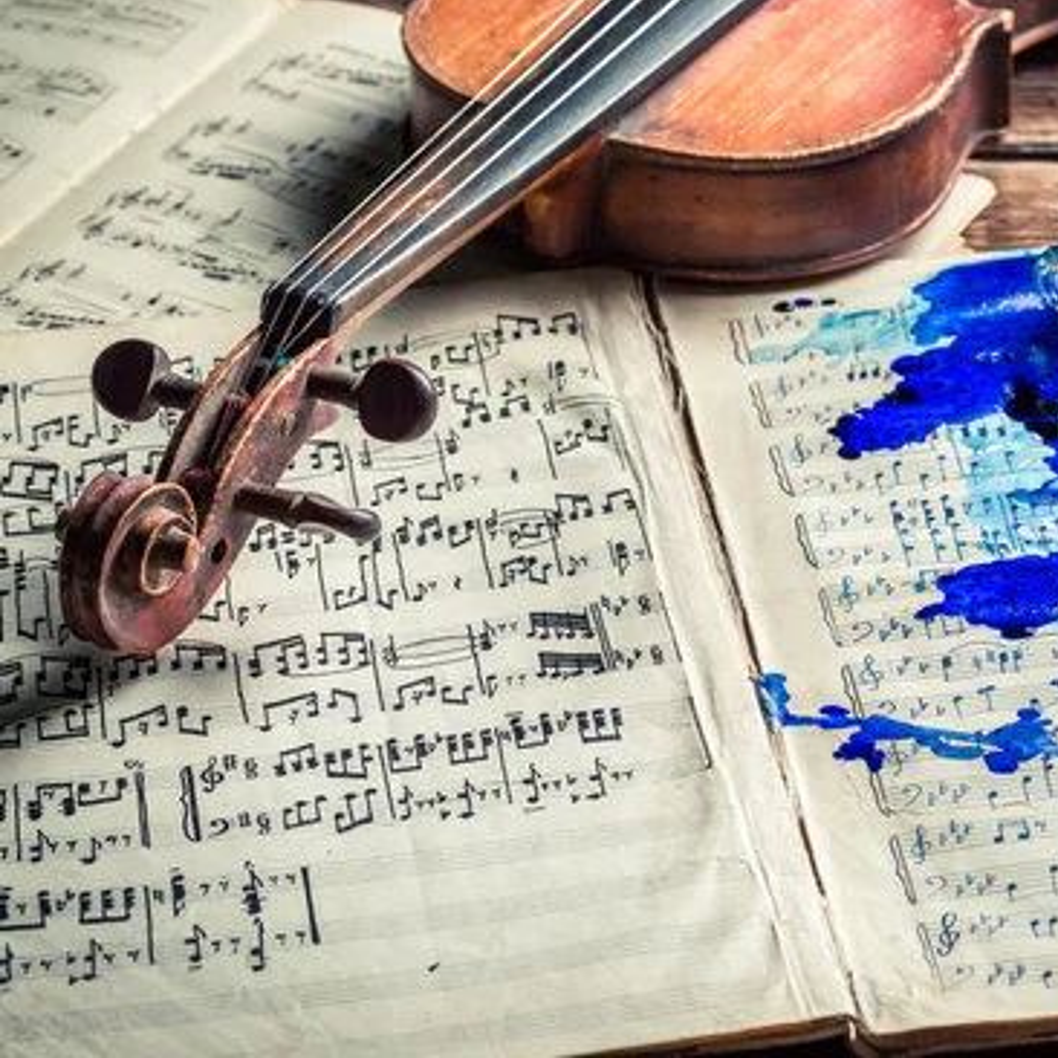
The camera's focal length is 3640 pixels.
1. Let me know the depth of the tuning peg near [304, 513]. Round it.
approx. 96 centimeters
